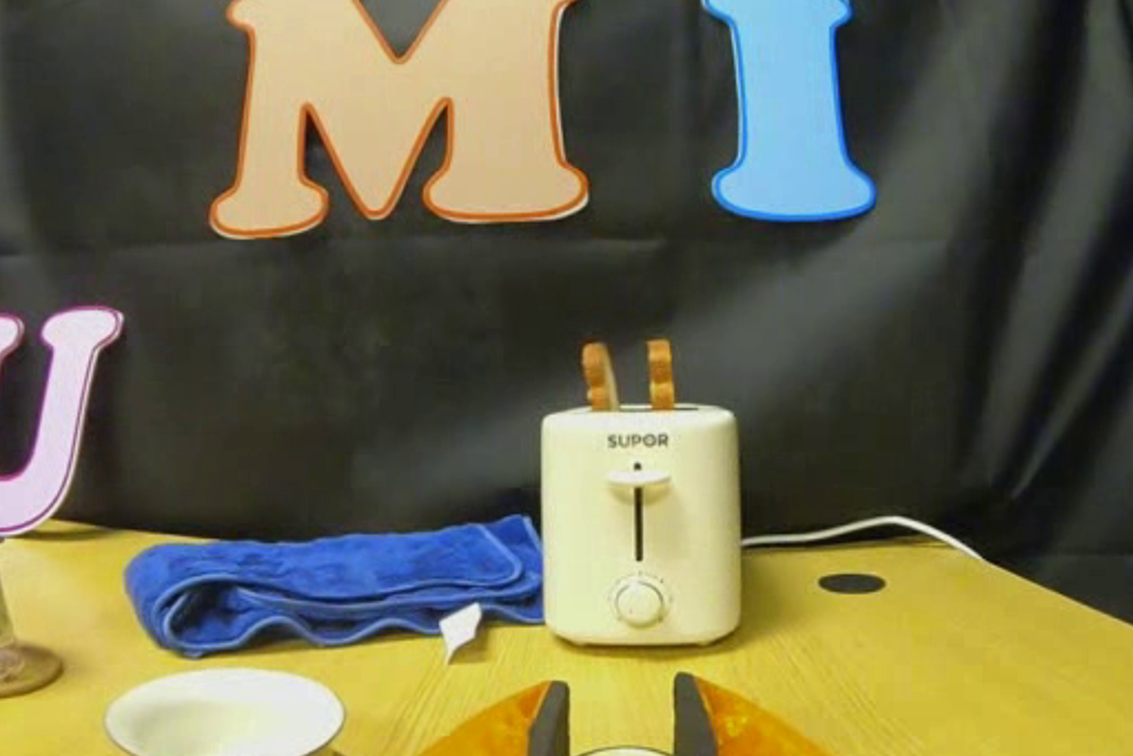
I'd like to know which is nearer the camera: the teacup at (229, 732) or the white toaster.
the teacup

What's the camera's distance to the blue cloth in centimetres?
52.1 cm

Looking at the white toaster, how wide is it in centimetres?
14.1 cm

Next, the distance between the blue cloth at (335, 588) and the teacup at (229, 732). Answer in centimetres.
29.8 cm

